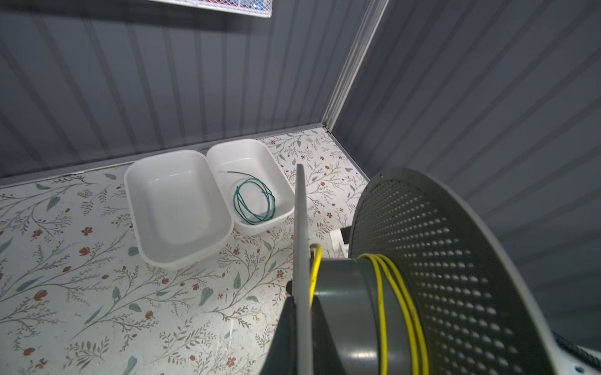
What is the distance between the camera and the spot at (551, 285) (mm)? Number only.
460
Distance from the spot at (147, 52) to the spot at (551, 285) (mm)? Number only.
963
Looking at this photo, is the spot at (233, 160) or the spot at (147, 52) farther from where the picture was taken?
spot at (233, 160)
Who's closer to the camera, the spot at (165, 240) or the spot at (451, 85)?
spot at (165, 240)
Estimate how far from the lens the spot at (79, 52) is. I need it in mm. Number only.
367
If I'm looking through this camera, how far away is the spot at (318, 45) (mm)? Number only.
609
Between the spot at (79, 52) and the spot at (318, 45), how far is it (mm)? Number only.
526
